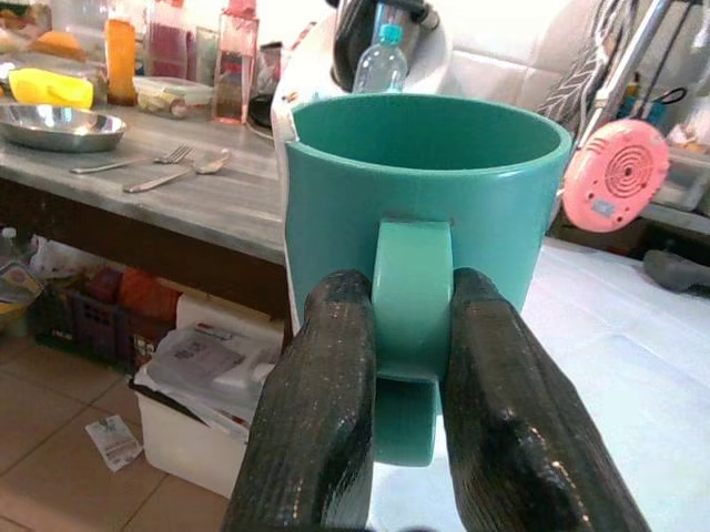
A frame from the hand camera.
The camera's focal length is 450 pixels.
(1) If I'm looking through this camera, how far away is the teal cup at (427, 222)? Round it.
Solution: approximately 4 inches
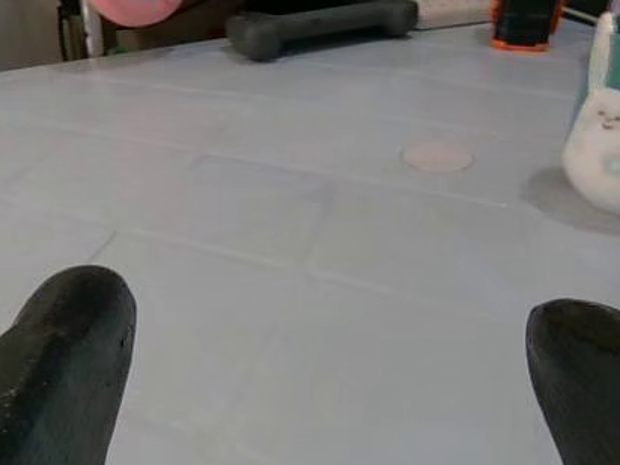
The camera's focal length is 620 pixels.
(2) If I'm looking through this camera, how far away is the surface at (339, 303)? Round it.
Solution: approximately 11 inches
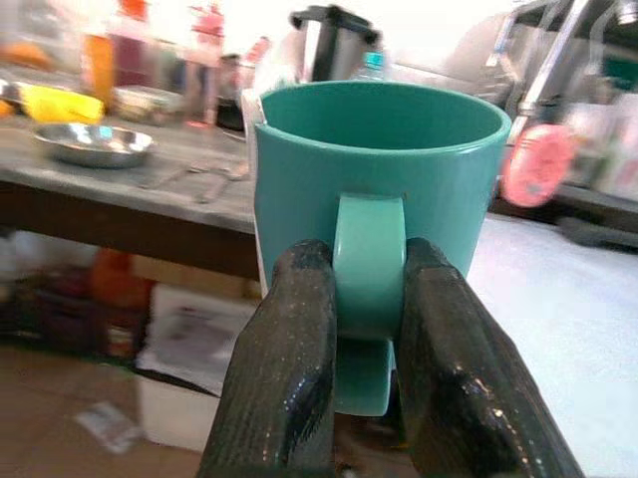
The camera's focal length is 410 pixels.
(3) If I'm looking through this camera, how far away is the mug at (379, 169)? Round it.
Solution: approximately 4 inches
